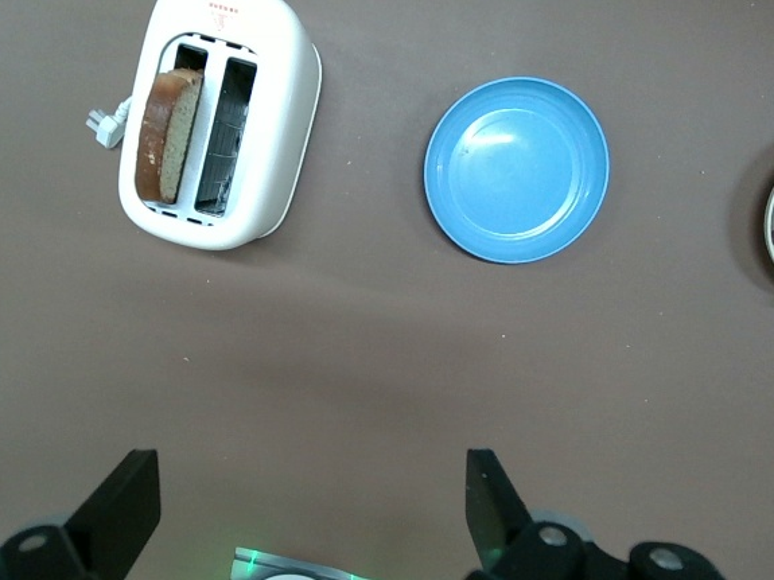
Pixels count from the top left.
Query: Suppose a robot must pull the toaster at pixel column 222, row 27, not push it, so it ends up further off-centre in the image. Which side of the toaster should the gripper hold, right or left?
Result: left
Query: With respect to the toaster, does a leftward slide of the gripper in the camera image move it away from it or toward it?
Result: toward it
